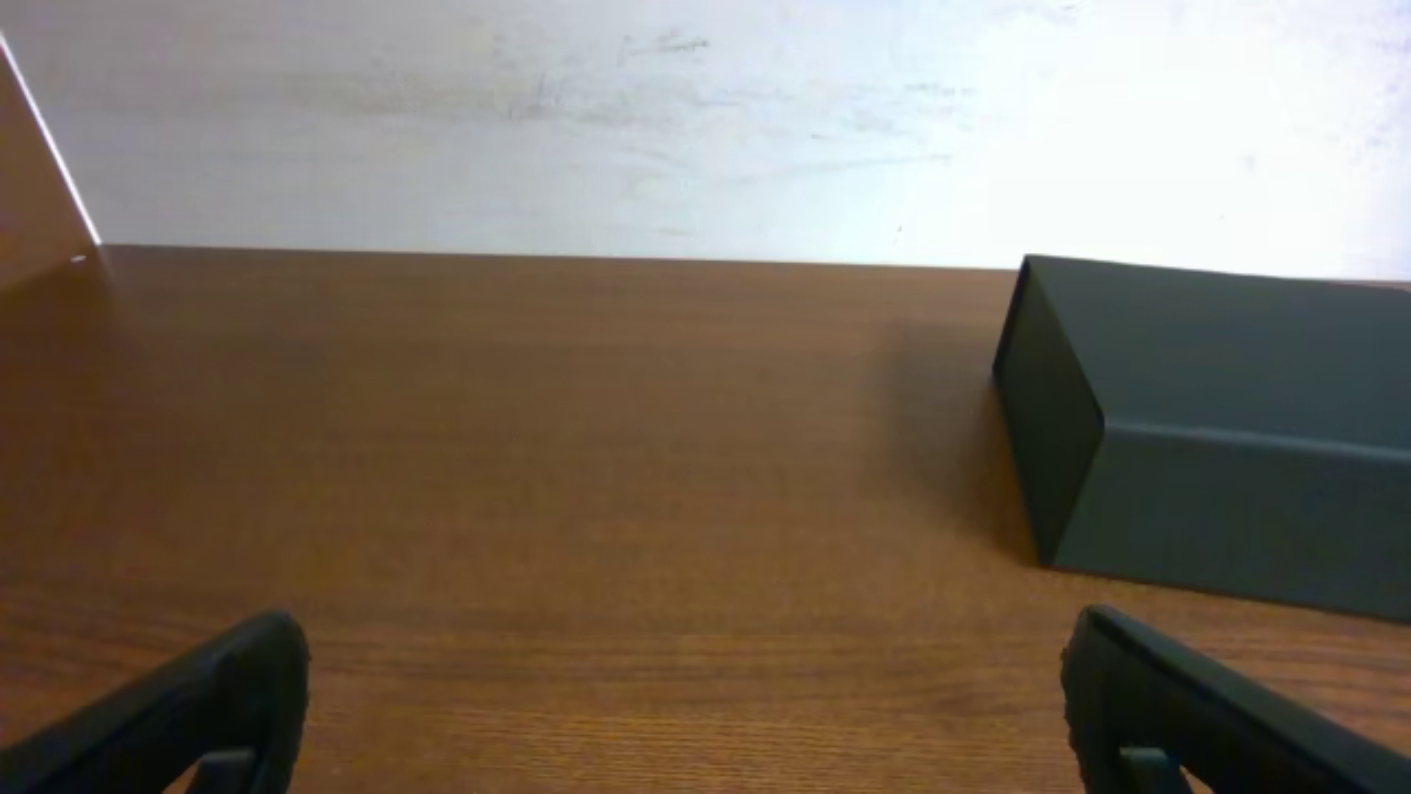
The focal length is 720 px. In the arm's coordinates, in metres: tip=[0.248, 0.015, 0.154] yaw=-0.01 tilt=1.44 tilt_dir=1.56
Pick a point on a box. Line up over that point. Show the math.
Box: at (1207, 387)
Where the gripper would land: below the picture
Offset right in the picture ≈ 0.213 m
Offset up in the picture ≈ 0.190 m
Picture right, in the arm's axes = (cos(yaw), sin(yaw)) = (cos(-0.01), sin(-0.01)) = (1.000, -0.010)
Picture up, in the arm's axes = (-sin(yaw), cos(yaw)) = (0.010, 1.000)
Move = offset right × picture right + offset up × picture up = 0.213 × (1.000, -0.010) + 0.190 × (0.010, 1.000) = (0.215, 0.188) m
Target = tip + move = (0.248, 0.015) + (0.215, 0.188) = (0.463, 0.203) m
Distance to move = √(0.215² + 0.188²) = 0.286 m
Already lined up (within 0.02 m)? 0.286 ≥ 0.02, so no
